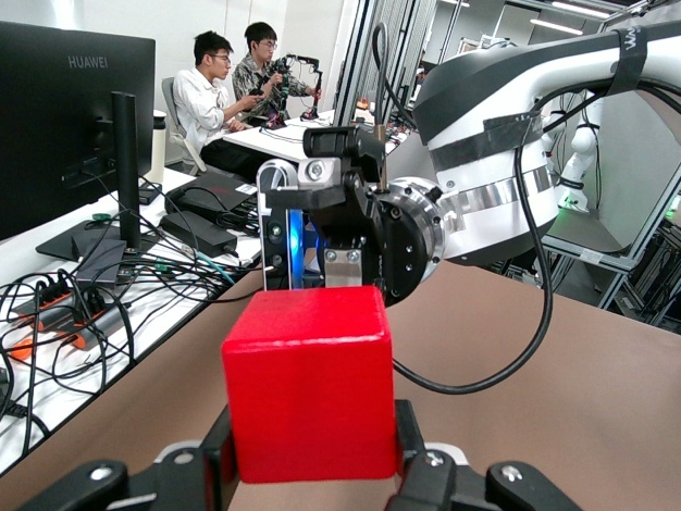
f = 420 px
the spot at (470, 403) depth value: 74.7 cm
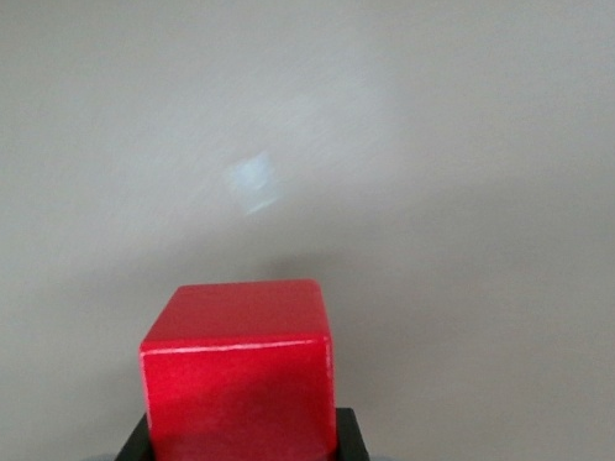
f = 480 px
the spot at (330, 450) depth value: 13.0 cm
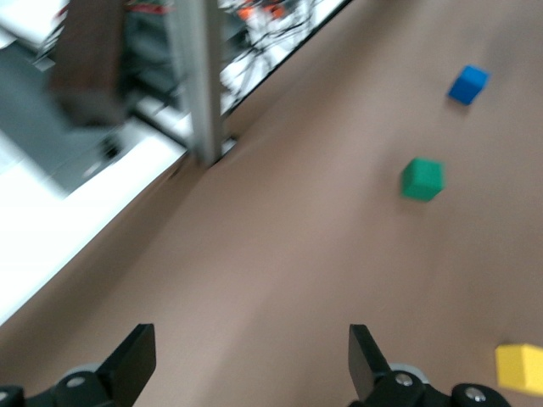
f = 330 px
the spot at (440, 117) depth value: 64.9 cm
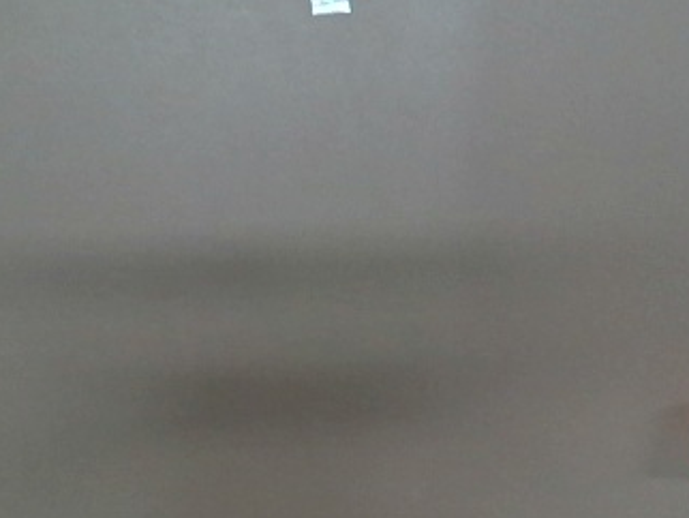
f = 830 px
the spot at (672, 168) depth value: 56.0 cm
